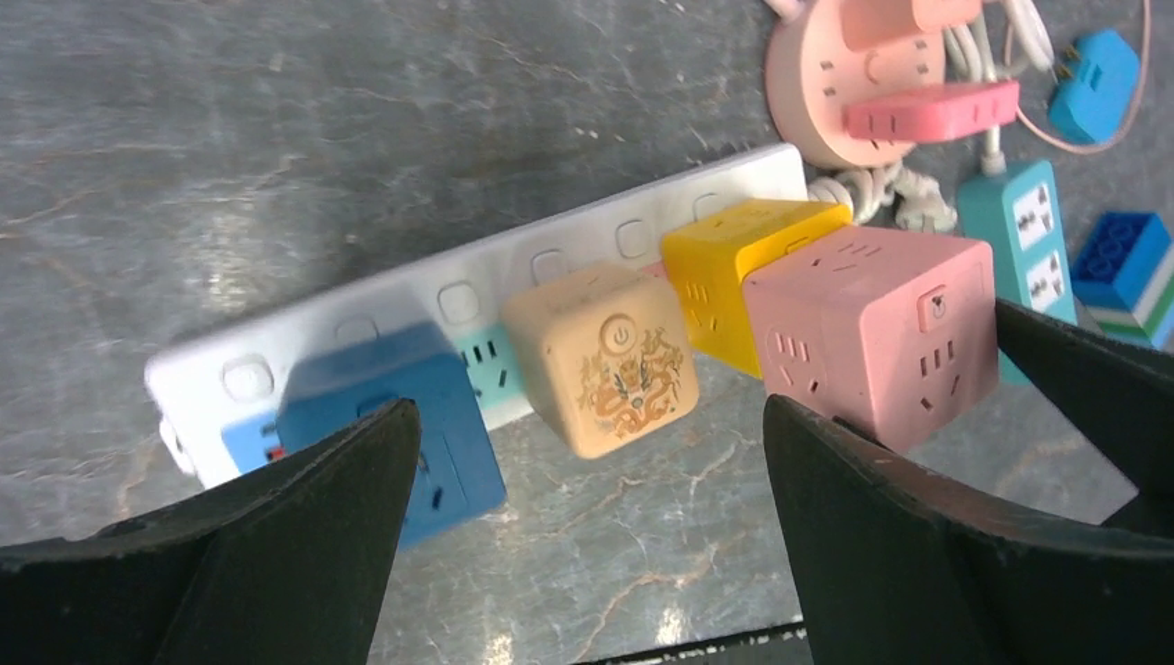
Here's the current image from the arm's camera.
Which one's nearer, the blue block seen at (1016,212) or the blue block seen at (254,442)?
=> the blue block seen at (254,442)
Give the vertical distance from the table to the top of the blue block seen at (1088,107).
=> 1.6cm
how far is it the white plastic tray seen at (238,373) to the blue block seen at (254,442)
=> 2.6cm
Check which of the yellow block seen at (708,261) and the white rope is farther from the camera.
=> the white rope
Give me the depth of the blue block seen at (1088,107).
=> 40.4cm
